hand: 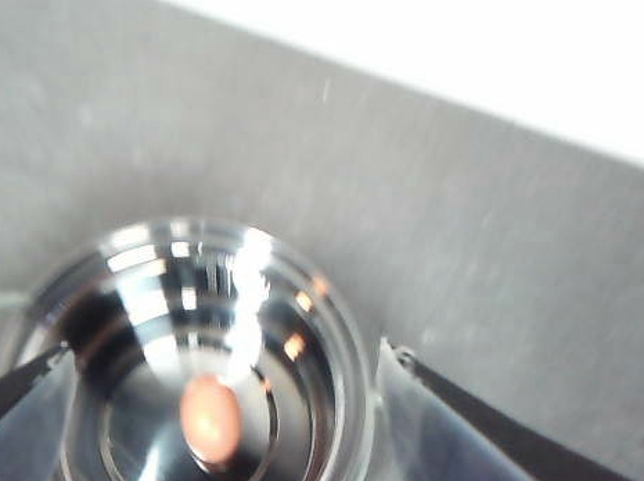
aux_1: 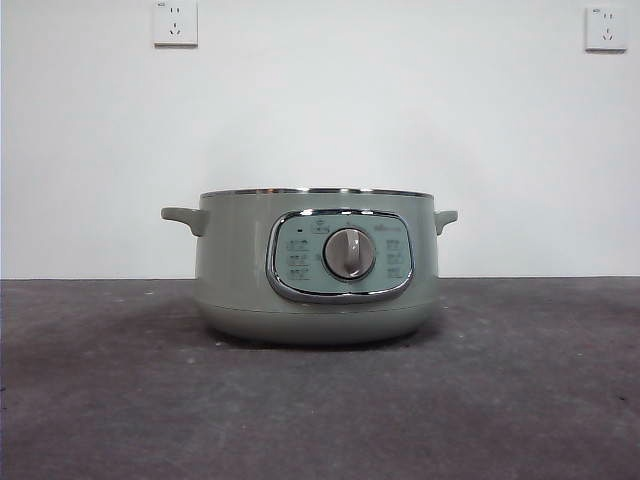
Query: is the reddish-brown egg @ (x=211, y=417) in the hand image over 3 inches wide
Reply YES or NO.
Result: NO.
